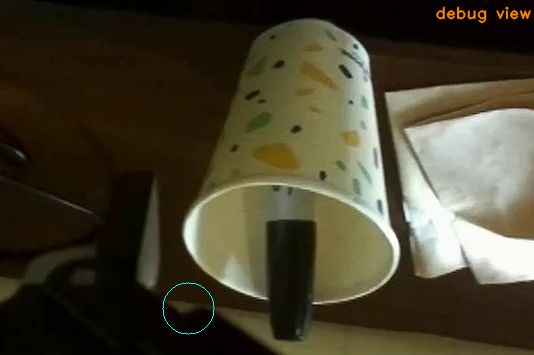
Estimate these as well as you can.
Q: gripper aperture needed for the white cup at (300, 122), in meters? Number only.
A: 0.077
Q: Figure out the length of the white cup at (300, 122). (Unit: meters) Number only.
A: 0.137
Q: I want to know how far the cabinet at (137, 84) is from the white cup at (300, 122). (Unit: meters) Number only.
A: 0.140
